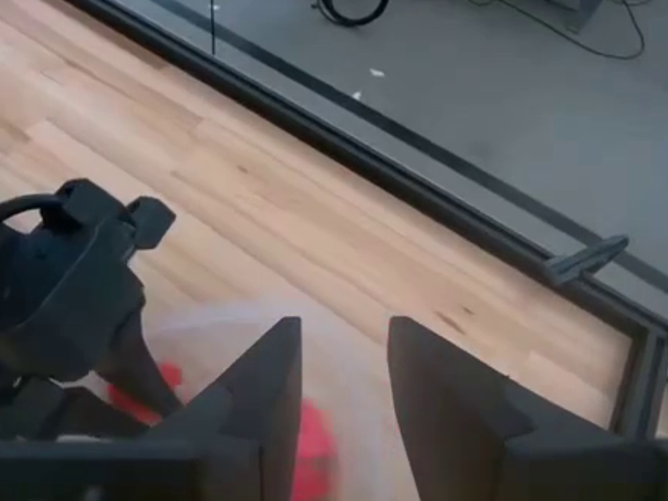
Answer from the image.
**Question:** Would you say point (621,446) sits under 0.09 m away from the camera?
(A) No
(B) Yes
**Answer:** B

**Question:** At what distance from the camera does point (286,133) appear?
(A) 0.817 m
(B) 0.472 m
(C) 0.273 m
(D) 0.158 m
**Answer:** B

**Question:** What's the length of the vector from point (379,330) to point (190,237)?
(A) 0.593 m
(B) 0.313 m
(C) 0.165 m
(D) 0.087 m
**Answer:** C

